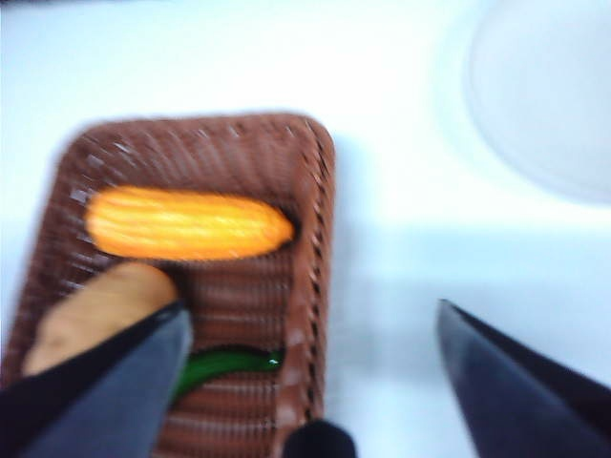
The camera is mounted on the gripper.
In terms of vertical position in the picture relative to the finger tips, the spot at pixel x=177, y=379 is further down.
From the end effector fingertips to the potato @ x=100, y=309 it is 16.5 centimetres.
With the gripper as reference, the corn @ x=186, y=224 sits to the left.
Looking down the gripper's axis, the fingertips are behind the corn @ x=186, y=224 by 14.9 centimetres.
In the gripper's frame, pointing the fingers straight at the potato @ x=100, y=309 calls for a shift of 11.7 centimetres left and 5.6 centimetres down.
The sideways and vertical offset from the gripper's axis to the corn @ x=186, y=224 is 8.0 centimetres left and 2.4 centimetres down.
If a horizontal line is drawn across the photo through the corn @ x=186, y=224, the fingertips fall below it.
